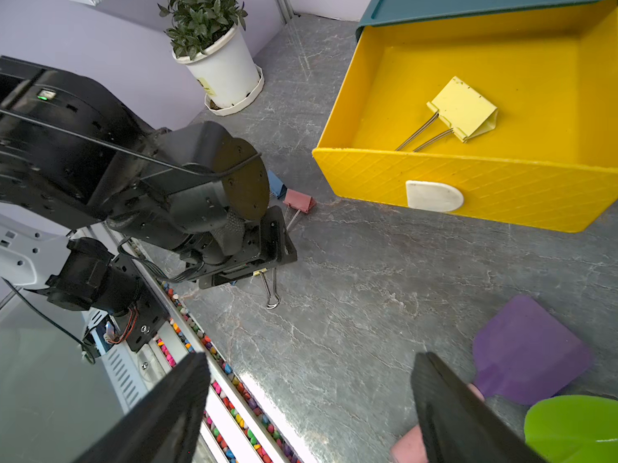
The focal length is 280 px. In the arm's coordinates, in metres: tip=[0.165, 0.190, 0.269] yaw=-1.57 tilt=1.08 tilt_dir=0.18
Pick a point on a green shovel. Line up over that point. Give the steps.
Green shovel: at (581, 431)
Going straight down, the gripper lands at: (383, 399)
Offset right in the picture ≈ 0.163 m
Offset up in the picture ≈ -0.022 m
Picture right, in the arm's axes = (cos(yaw), sin(yaw)) = (cos(-1.57), sin(-1.57)) = (0.001, -1.000)
Picture up, in the arm's axes = (-sin(yaw), cos(yaw)) = (1.000, 0.001)
Move = offset right * picture right + offset up * picture up = 0.163 * (0.001, -1.000) + (-0.022) * (1.000, 0.001) = (-0.022, -0.163) m
New position = tip + move = (0.165, 0.190) + (-0.022, -0.163) = (0.143, 0.027) m
Length of the move = sqrt((-0.022)^2 + (-0.163)^2) = 0.164 m
Lined up before moving (within 0.02 m)? 0.164 >= 0.02, so no
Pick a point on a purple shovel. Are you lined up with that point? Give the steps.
Purple shovel: at (529, 354)
Going straight down, the gripper lands at: (383, 399)
Offset right in the picture ≈ 0.144 m
Offset up in the picture ≈ 0.035 m
Picture right, in the arm's axes = (cos(yaw), sin(yaw)) = (cos(-1.57), sin(-1.57)) = (0.001, -1.000)
Picture up, in the arm's axes = (-sin(yaw), cos(yaw)) = (1.000, 0.001)
Move = offset right * picture right + offset up * picture up = 0.144 * (0.001, -1.000) + 0.035 * (1.000, 0.001) = (0.035, -0.144) m
New position = tip + move = (0.165, 0.190) + (0.035, -0.144) = (0.200, 0.046) m
Length of the move = sqrt(0.035^2 + (-0.144)^2) = 0.148 m
Lined up (within 0.02 m)? 0.148 >= 0.02, so no
